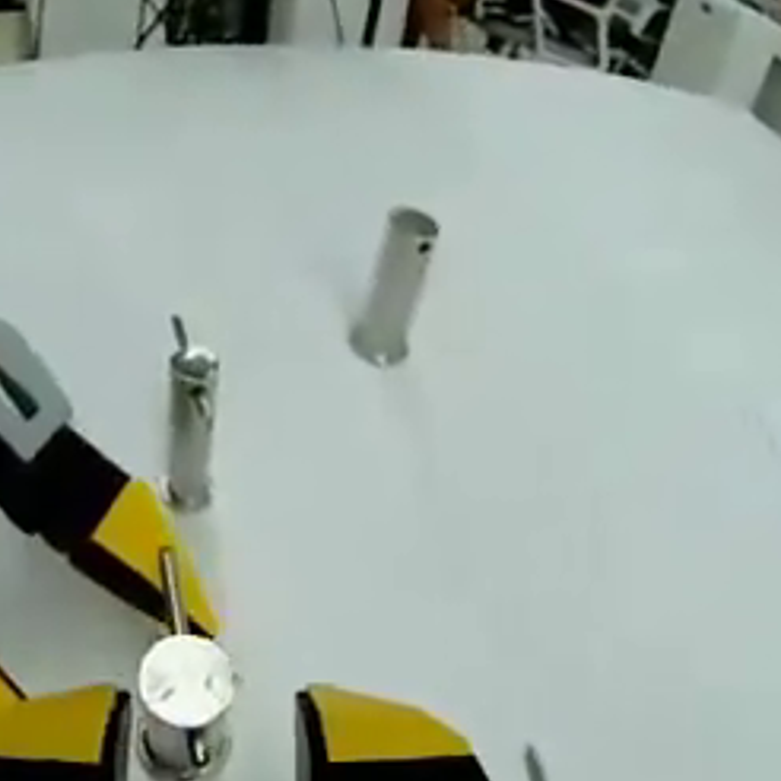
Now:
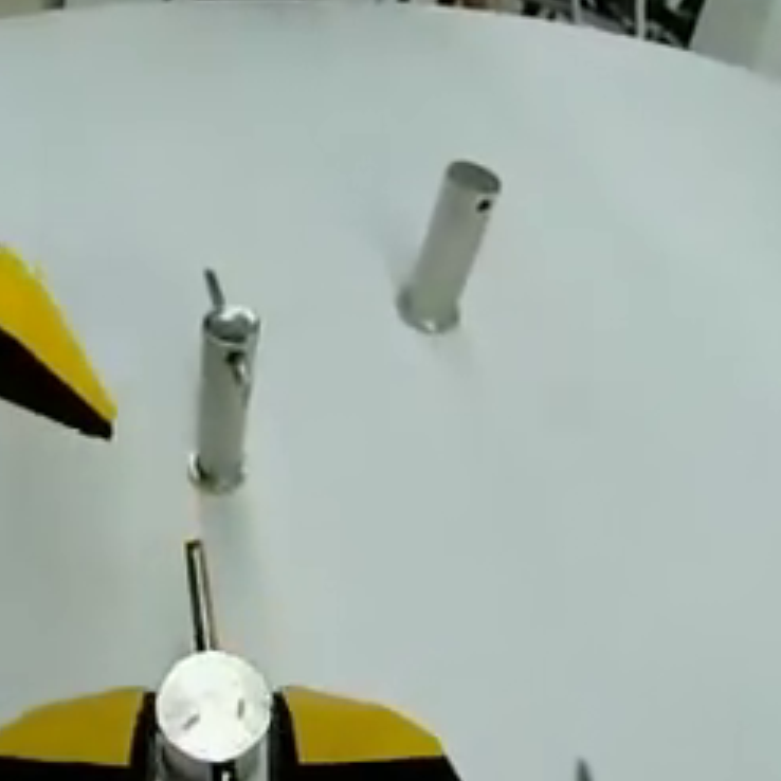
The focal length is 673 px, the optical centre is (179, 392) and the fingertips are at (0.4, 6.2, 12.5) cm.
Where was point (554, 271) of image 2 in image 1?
[498, 302]
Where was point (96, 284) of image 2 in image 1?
[72, 325]
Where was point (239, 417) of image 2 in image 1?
[204, 445]
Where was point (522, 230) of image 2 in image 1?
[470, 262]
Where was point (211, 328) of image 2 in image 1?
[177, 367]
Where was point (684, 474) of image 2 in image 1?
[622, 484]
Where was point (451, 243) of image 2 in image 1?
[396, 284]
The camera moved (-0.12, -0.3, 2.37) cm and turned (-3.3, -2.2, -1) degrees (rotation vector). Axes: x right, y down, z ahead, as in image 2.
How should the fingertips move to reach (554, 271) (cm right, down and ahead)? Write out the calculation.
Same point in image 1: (498, 302)
Lens distortion: too large to triangulate
Depth by eye ≈ 26.5 cm
Right of the camera ≈ 16.8 cm
Down from the camera ≈ -5.4 cm
Offset = (right, down, depth) - fingertips = (16.8, -5.4, 26.5) - (0.4, 6.2, 12.5) = (16.4, -11.6, 14.0) cm
Would the fingertips close on that exact spot? no
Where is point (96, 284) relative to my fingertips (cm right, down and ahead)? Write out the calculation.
Same point in image 1: (72, 325)
Lens distortion: small
Without the rotation = (72, 325) rotated by (3.3, 2.2, 1) degrees = (99, 284)
Shift in x = 99 - 96 = 3 px, too small to triangulate
Depth by eye ≈ 25.3 cm
Right of the camera ≈ -3.2 cm
Down from the camera ≈ -4.2 cm
Offset = (right, down, depth) - fingertips = (-3.2, -4.2, 25.3) - (0.4, 6.2, 12.5) = (-3.6, -10.4, 12.8) cm
Would the fingertips close on that exact spot? no
